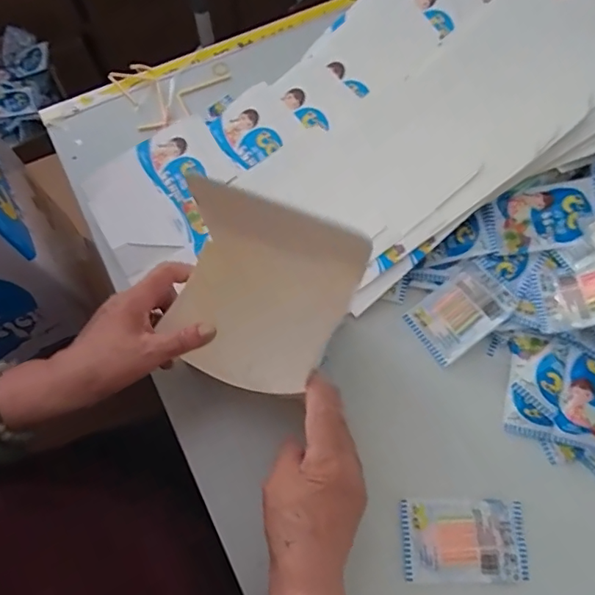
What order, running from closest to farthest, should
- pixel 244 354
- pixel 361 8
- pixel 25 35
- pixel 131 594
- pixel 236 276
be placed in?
1. pixel 131 594
2. pixel 236 276
3. pixel 244 354
4. pixel 361 8
5. pixel 25 35

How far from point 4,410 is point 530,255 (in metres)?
0.47

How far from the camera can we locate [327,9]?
2.244 ft

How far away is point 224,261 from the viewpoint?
0.41 m

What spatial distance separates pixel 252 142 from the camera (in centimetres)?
54.7

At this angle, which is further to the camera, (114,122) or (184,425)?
(114,122)

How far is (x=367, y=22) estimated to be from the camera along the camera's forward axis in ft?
1.77

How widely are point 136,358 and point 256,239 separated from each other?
131mm

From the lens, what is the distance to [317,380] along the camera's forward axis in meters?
0.40

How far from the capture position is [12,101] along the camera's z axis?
3.192 feet

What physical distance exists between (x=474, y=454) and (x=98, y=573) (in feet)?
2.00

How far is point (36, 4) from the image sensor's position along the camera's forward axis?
1.12 metres

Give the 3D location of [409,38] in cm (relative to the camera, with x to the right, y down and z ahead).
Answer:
(11.6, -26.9, 51.8)

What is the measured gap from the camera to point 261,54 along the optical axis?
2.182ft

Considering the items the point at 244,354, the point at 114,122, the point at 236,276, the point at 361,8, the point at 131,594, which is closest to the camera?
the point at 131,594

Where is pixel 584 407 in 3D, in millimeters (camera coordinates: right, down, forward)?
(253, 97, 441)

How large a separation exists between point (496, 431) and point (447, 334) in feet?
1.17

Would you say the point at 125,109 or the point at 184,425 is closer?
the point at 184,425

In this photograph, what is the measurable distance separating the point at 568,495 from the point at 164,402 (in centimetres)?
58.5

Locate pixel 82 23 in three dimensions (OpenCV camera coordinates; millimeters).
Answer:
(-533, -679, 1240)

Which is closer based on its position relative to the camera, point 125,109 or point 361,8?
point 361,8

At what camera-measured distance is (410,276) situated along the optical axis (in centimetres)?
51.6

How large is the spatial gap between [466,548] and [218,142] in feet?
1.54
